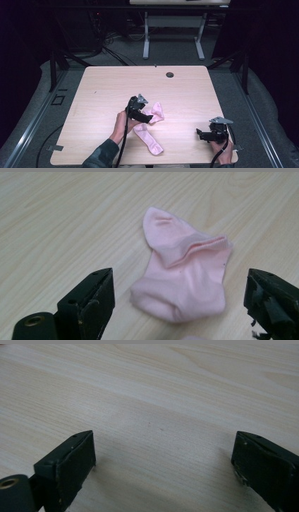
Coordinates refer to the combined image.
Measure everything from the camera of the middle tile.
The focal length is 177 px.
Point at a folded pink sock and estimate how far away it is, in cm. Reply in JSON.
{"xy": [184, 278], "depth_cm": 17.7}
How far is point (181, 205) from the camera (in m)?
0.214
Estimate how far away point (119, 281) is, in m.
0.177
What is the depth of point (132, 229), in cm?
20.2
